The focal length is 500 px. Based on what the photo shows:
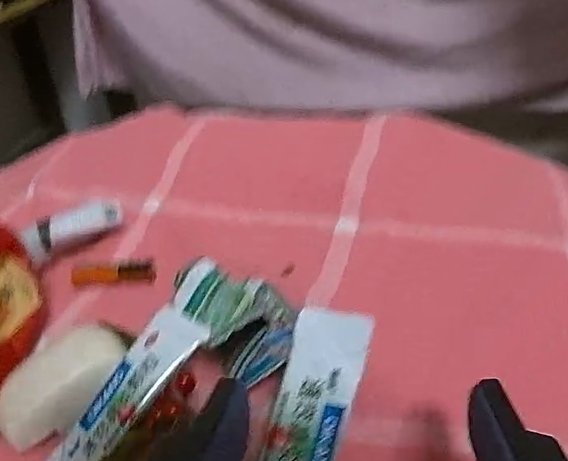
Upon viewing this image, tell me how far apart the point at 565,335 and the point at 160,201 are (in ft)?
0.674

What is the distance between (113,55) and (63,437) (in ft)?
3.477

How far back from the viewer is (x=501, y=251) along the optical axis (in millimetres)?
198

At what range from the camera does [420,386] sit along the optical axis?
0.151m

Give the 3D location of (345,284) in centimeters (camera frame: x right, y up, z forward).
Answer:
(2.4, -2.1, 19.8)

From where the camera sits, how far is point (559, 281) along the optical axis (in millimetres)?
181

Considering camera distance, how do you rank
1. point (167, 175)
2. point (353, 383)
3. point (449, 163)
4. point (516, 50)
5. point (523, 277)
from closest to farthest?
point (353, 383) → point (523, 277) → point (449, 163) → point (167, 175) → point (516, 50)

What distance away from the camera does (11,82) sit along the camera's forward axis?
123.0 cm

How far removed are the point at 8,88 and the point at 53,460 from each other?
1.378m

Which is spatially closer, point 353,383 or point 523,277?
point 353,383

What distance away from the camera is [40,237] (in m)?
0.223

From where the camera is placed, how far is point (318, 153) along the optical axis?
10.56 inches

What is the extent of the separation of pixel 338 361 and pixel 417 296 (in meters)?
0.057

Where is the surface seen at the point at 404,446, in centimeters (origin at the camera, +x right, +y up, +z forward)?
(3.4, -6.4, 13.5)

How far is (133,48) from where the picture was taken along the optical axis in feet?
3.269

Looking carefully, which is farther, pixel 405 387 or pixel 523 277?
pixel 523 277

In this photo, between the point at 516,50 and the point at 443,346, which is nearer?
the point at 443,346

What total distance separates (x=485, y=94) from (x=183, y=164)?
77.5 cm

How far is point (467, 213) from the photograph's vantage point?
219 millimetres

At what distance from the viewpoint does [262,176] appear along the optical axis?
26.3 centimetres

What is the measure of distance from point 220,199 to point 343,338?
129mm

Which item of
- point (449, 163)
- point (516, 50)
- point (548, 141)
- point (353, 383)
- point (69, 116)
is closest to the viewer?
point (353, 383)

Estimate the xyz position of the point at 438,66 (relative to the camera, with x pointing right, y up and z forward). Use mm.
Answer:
(283, 313, 878)
